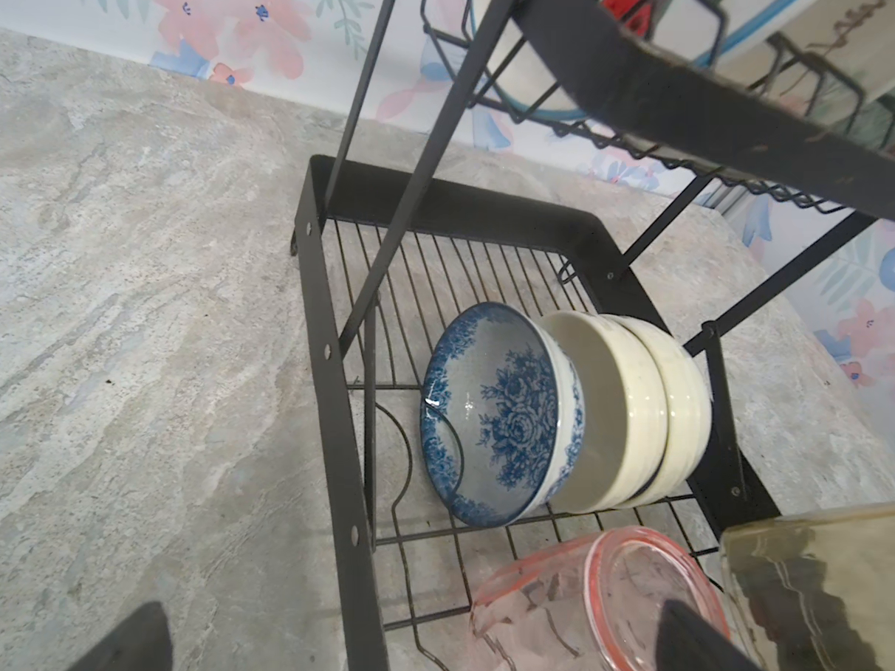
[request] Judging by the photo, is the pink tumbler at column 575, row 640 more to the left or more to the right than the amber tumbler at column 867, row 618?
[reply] left
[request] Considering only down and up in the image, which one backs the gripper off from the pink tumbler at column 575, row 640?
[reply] up
